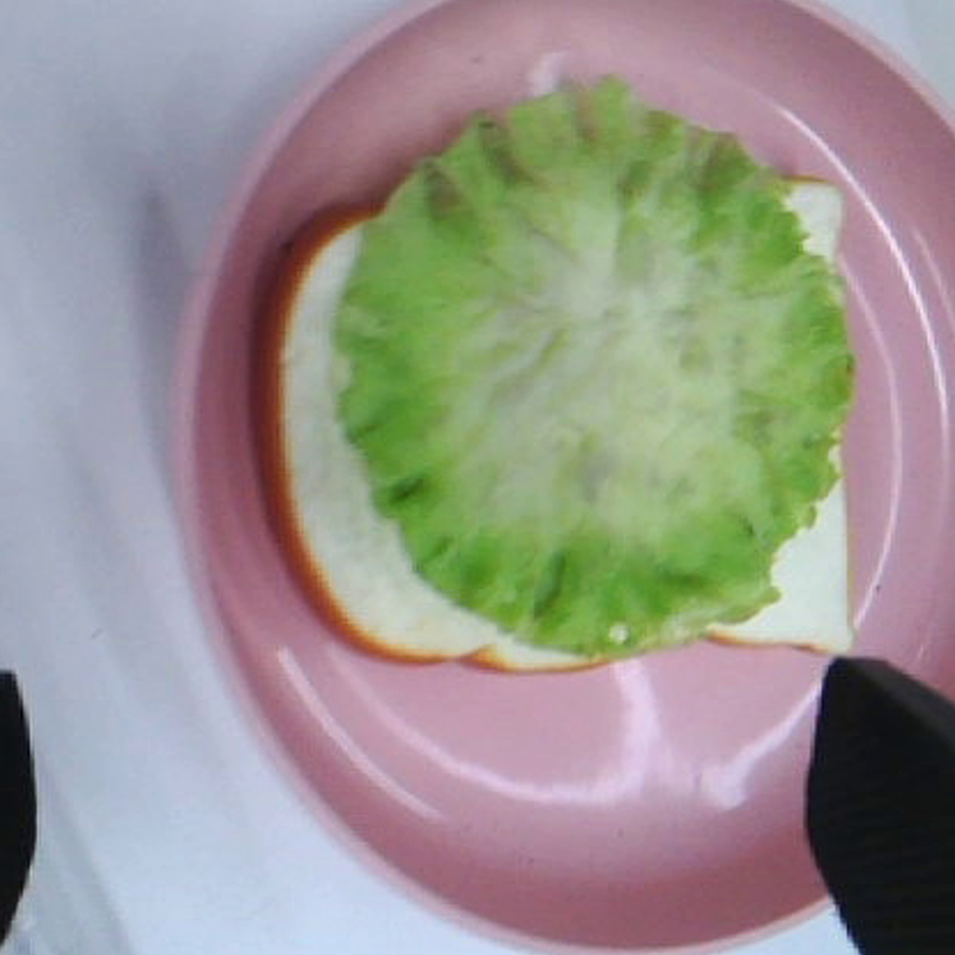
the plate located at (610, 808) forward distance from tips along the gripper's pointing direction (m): 0.112
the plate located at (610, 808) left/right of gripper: right
